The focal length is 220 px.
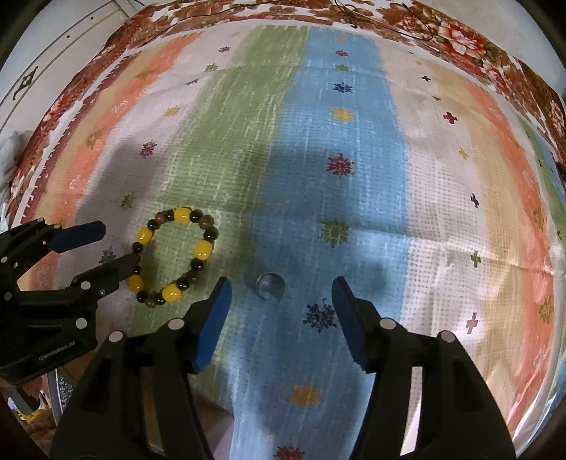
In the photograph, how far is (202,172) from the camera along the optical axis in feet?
0.569

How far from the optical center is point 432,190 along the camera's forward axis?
6.19 inches

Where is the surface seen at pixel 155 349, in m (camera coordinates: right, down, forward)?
(-0.047, 0.044, 0.060)

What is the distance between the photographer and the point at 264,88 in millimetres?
207

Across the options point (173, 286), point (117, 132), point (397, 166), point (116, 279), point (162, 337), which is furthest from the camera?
point (117, 132)

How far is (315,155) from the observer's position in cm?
17.3

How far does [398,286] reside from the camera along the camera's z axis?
0.449 feet

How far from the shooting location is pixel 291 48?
24.5cm

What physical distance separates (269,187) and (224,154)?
5.4 cm

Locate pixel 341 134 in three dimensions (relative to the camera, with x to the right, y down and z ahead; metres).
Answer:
(0.053, -0.085, 0.179)

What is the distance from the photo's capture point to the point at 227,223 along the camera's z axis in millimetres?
158

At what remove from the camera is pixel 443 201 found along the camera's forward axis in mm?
154

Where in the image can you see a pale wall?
(41, 28)

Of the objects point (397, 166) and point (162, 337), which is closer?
point (162, 337)

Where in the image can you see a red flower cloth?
(460, 32)

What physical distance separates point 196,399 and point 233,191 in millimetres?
168

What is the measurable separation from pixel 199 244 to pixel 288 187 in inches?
3.11

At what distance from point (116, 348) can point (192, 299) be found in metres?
0.089

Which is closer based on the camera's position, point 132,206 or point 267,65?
point 132,206
